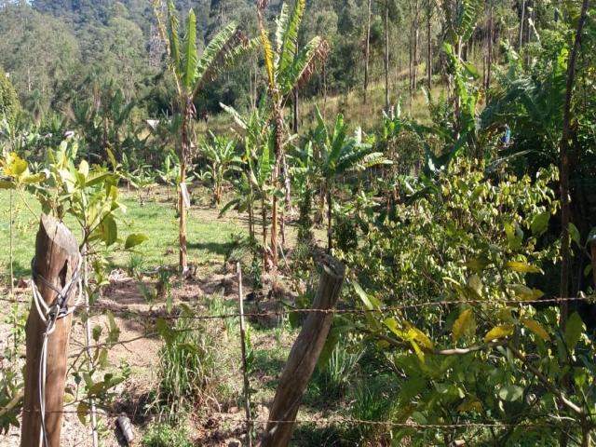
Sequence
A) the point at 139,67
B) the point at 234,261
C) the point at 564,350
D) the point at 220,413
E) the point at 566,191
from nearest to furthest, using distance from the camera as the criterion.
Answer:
the point at 564,350 → the point at 566,191 → the point at 220,413 → the point at 234,261 → the point at 139,67

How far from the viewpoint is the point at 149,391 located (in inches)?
182

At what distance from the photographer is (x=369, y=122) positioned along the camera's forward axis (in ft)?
80.4

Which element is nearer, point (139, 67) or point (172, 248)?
point (172, 248)

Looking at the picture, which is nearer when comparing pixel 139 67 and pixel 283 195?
pixel 283 195

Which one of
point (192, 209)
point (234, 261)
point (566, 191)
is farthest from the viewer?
point (192, 209)

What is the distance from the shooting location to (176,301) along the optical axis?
7.66m

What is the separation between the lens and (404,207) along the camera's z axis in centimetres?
468

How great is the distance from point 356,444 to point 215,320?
86.7 inches

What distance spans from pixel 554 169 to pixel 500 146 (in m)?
5.45

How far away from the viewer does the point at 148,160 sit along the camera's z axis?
25.4 m

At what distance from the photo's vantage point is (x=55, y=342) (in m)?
1.91

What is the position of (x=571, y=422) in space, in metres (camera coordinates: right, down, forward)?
(1.10, 0.80, 2.25)

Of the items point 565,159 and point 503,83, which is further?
point 503,83

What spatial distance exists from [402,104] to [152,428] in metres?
21.7

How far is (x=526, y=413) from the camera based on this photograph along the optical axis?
6.93 ft

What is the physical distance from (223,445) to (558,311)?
2649 mm

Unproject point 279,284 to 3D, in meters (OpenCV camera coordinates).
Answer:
(-0.27, 0.91, 8.37)

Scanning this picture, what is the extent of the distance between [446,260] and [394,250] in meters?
0.40

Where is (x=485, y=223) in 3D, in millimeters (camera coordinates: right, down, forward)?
(1223, 3, 3637)

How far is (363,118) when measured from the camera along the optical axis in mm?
25188

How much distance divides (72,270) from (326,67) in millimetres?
29358

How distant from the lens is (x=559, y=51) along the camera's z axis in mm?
6746
